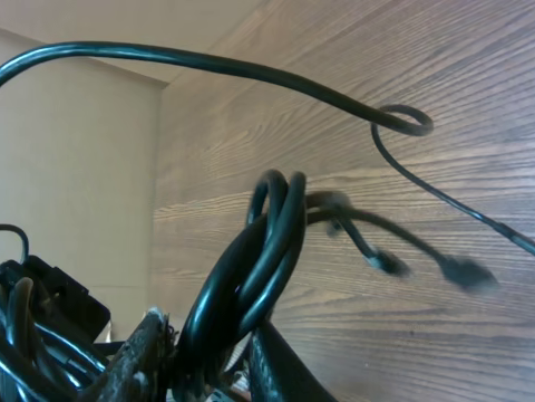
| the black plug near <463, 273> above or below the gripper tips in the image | Above. |
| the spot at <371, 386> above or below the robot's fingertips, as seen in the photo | Below. |
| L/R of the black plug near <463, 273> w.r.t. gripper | Right. |
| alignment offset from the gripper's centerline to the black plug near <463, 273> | 0.245 m to the right, then 0.145 m down. |
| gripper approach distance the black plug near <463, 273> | 0.226 m. |
